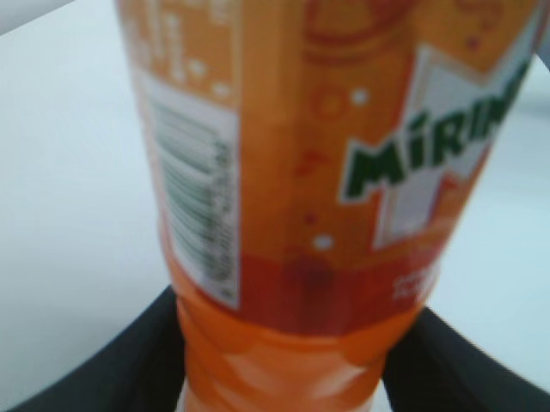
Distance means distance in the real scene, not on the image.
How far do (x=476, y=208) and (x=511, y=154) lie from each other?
5.5cm

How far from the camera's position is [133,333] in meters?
0.091

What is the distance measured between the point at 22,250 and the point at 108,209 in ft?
0.126

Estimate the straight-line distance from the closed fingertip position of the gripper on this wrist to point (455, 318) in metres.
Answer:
0.079

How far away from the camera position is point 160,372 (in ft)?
0.300

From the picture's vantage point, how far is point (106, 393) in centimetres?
7.1

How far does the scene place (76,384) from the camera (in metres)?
0.074

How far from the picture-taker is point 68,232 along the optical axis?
0.191 metres

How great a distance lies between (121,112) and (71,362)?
16.2cm

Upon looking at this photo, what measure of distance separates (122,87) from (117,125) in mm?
46

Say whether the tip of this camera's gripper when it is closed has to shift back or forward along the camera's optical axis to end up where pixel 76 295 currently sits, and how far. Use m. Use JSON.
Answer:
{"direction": "forward", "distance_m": 0.047}

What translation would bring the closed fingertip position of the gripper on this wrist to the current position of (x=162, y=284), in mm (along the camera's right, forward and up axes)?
(-48, 51, -2)

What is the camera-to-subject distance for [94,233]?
0.191 metres

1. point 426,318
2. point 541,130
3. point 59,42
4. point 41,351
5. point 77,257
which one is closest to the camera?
point 426,318

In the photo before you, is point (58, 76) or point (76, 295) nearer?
point (76, 295)

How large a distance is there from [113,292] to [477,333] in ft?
0.457

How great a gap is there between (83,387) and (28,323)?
0.104 meters

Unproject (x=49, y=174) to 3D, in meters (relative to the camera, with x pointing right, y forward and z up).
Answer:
(-0.116, 0.219, 0.009)

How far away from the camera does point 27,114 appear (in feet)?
0.852

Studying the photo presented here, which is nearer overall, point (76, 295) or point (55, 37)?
point (76, 295)

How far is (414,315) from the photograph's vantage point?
0.323 ft

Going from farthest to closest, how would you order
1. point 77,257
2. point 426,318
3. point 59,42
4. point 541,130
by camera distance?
point 59,42, point 541,130, point 77,257, point 426,318

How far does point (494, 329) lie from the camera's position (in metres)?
0.159

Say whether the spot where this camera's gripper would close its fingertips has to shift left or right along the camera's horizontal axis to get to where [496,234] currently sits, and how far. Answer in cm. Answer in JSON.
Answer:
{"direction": "right", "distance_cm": 9.8}

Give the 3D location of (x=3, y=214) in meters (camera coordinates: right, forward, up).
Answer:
(-0.126, 0.198, -0.010)

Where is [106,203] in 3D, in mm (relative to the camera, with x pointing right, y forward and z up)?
(-81, 204, -6)

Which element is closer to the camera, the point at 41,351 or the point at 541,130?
the point at 41,351
